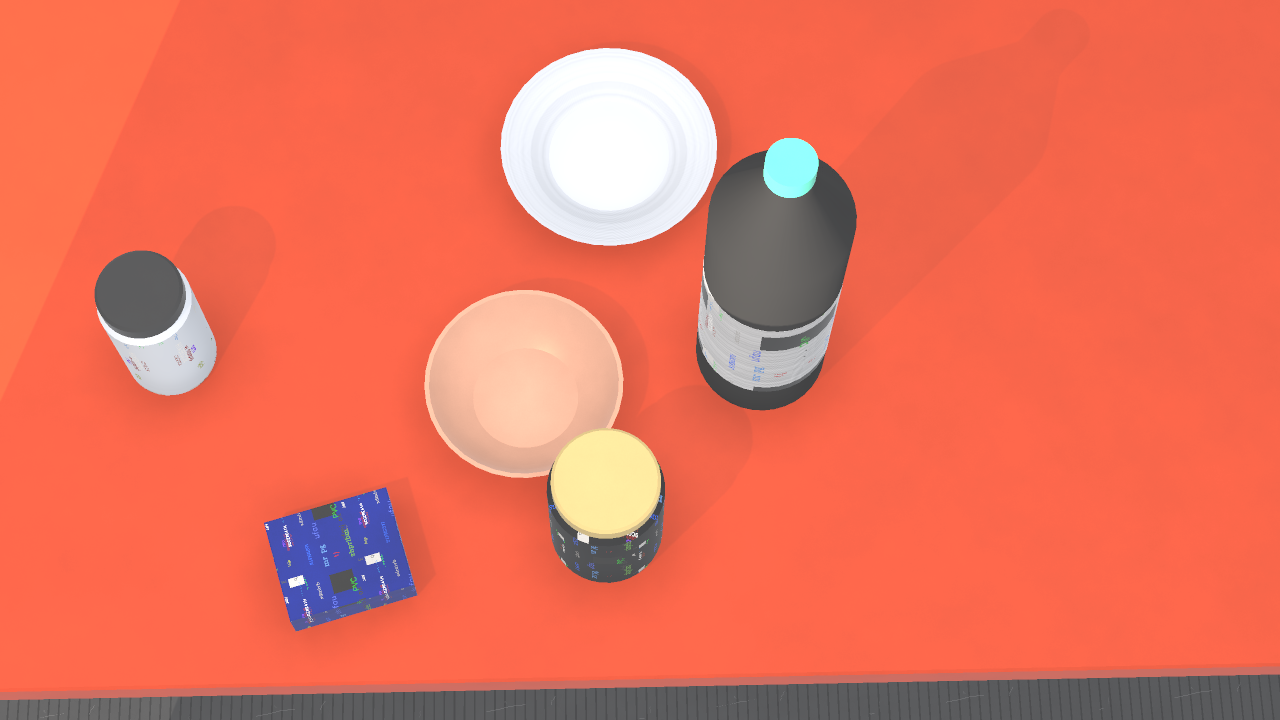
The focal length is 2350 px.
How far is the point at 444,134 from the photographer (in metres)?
1.66

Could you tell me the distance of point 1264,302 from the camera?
1.62 m

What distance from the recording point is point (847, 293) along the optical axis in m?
1.62

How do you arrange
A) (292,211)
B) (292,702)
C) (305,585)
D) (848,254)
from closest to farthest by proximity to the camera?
1. (848,254)
2. (305,585)
3. (292,211)
4. (292,702)

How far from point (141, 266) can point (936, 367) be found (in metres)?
0.54

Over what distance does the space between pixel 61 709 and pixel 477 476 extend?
907mm

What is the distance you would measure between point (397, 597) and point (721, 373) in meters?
0.26

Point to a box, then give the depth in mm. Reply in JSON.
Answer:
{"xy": [340, 559], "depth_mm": 1523}

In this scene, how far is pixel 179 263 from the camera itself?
1.62 metres

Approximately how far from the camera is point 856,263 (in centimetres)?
162.8

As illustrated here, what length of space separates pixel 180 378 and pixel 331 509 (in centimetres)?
13.7

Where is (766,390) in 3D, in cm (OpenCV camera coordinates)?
(8.4, 2.0, 155.1)

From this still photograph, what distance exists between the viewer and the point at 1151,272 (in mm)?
1627

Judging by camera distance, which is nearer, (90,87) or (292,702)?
(90,87)

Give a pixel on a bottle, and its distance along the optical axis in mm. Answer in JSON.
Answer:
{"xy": [772, 274], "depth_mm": 1367}

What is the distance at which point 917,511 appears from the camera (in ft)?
5.15

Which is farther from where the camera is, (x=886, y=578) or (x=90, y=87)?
(x=90, y=87)

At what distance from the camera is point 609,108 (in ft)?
5.45

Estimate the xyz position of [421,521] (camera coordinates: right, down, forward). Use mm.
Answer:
(-146, 108, 1563)
